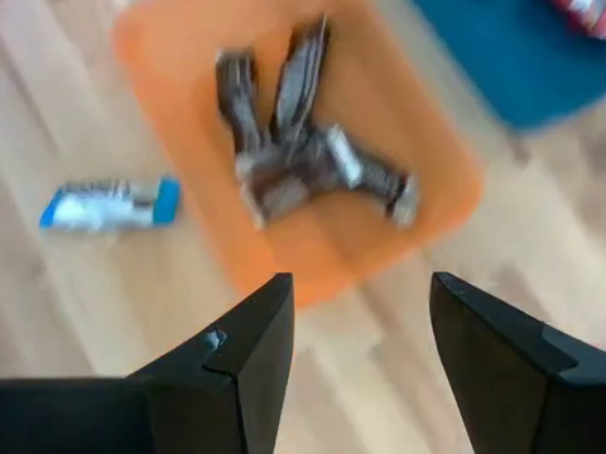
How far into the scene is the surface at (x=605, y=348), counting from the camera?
Depth: 21.5 cm.
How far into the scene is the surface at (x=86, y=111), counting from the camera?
Depth: 30.2 cm.
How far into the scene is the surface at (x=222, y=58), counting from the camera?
Depth: 26.7 cm.
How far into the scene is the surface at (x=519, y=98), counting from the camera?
Depth: 23.6 cm.
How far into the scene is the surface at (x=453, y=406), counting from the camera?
Depth: 23.1 cm.
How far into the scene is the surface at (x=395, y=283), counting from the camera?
Depth: 24.4 cm.
